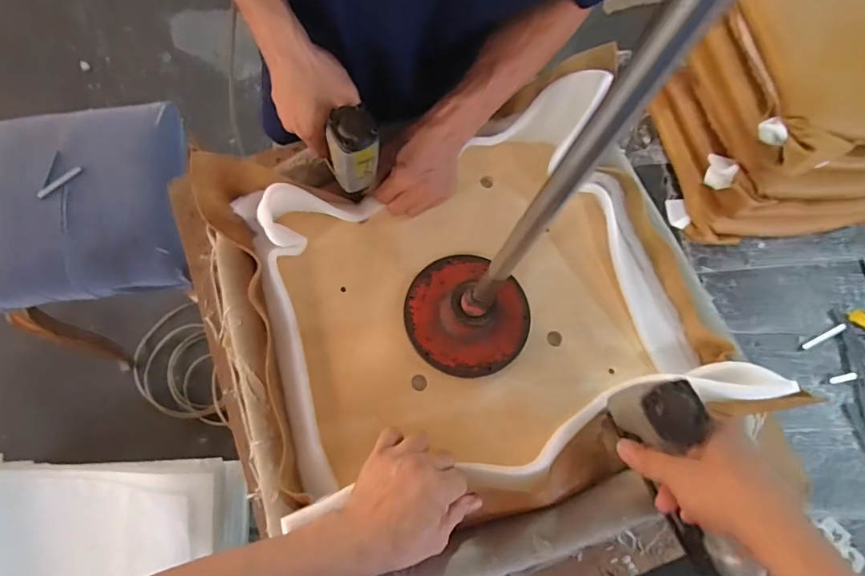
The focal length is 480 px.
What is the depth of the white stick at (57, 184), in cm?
101.4
